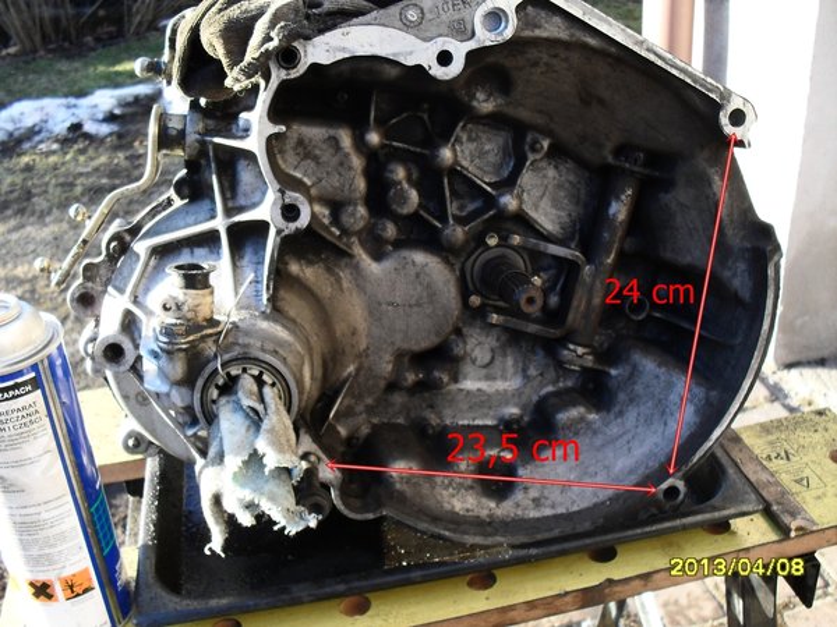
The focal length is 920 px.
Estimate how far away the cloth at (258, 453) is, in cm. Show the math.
Endpoints: (244, 373), (289, 535)
Actual size ≈ 9.9 cm
Size in pixels = √((289 − 244)² + (535 − 373)²) = 168 px
Depth = focal length × actual size / size in pixels = 920 × 9.9 / 168 = 54.2 cm
